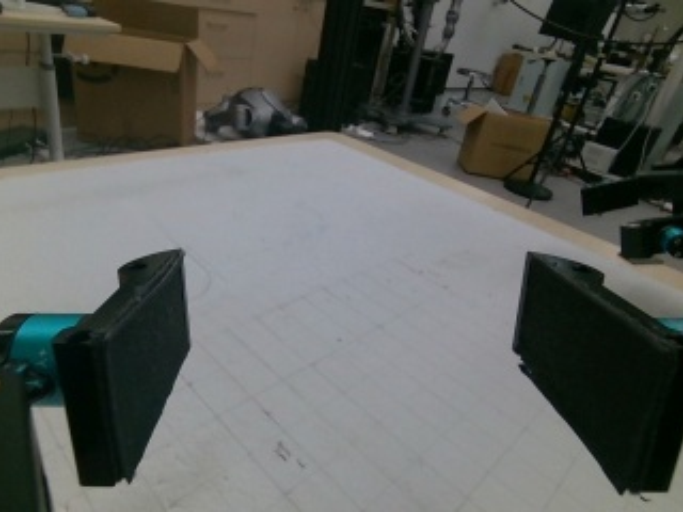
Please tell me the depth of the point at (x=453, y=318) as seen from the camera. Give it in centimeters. About 31.1 cm.
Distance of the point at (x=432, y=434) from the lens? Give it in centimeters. It's 22.1 cm away.
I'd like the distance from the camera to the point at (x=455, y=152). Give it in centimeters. I'd estimate 322.8 cm.
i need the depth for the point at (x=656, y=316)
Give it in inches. Maybe 14.5 in.
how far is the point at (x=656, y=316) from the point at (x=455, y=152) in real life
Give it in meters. roughly 3.006 m
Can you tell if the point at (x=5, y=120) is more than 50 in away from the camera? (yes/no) Yes.
